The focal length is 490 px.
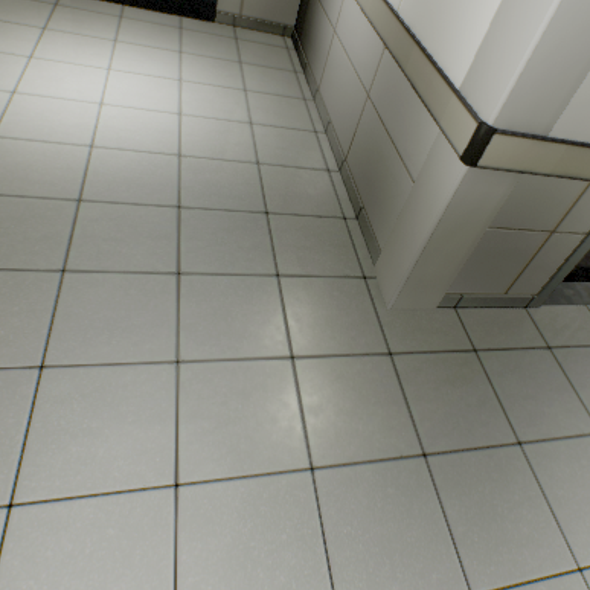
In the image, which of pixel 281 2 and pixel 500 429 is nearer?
pixel 500 429

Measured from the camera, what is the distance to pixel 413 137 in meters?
2.37

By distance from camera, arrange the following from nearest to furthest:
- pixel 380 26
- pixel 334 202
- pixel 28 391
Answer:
pixel 28 391
pixel 380 26
pixel 334 202

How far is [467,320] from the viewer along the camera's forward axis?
2.70 m

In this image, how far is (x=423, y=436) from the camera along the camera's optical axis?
7.18 feet

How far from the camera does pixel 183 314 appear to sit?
91.8 inches

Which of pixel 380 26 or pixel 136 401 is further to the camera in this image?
pixel 380 26

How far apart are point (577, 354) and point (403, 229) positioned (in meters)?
1.28

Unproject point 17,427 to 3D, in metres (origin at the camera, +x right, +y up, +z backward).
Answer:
(-0.96, -0.45, -1.89)

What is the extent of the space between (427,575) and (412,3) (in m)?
2.59

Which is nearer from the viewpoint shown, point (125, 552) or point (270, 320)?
point (125, 552)

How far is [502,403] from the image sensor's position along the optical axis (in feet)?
7.84

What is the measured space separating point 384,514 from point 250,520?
1.66 feet

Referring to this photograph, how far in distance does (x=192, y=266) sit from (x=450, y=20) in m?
1.71

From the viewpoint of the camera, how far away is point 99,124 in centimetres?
312

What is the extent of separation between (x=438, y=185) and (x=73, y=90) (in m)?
2.59

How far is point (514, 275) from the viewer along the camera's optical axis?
2.62 meters

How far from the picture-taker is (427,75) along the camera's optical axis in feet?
7.02

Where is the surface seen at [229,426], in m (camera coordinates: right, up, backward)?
(-0.25, -0.50, -2.05)

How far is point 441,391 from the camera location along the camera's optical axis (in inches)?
93.0

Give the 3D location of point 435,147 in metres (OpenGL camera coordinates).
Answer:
(0.65, 0.69, -2.14)

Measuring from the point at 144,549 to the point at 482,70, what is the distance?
6.85 feet

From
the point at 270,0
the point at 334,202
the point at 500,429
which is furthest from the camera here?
the point at 270,0
